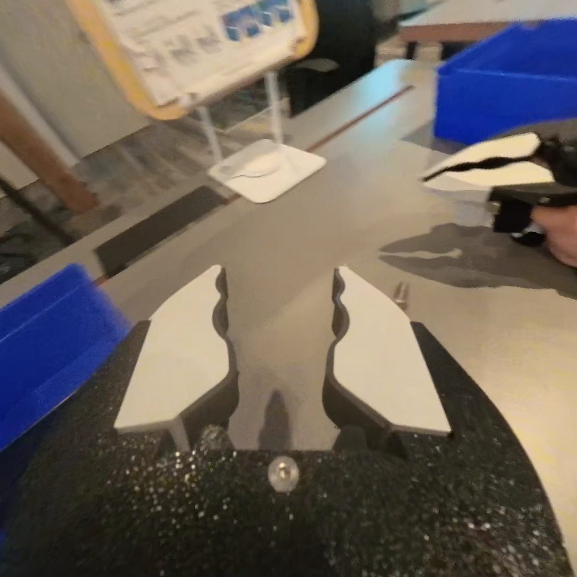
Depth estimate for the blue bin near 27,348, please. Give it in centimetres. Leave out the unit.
29.7
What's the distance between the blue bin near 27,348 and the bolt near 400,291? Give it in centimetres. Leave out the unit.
43.2
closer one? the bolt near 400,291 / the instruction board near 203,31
bolt
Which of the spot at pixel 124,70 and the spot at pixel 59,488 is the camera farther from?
spot at pixel 124,70
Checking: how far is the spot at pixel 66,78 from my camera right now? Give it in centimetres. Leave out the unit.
256.8
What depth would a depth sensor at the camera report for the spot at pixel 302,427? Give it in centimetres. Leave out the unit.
24.5
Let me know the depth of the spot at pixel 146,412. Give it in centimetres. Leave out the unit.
6.3
